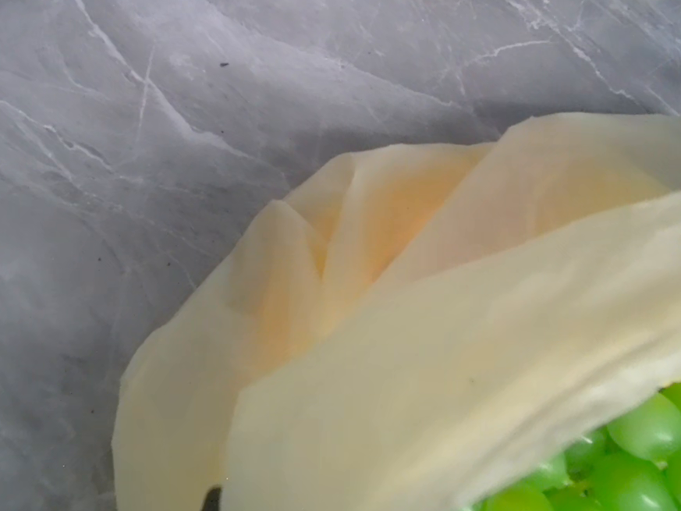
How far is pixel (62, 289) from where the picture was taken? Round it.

14 centimeters

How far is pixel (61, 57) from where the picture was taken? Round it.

16 centimeters

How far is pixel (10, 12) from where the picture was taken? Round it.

16 centimeters

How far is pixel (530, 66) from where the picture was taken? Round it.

27 centimeters

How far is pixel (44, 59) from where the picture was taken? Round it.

16 centimeters

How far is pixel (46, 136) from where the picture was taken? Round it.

15 centimeters

